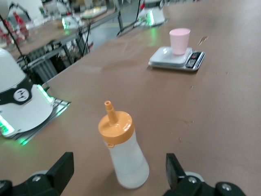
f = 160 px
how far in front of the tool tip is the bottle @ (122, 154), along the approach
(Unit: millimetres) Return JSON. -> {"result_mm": 85}
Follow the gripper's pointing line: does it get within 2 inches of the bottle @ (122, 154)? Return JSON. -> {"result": true}
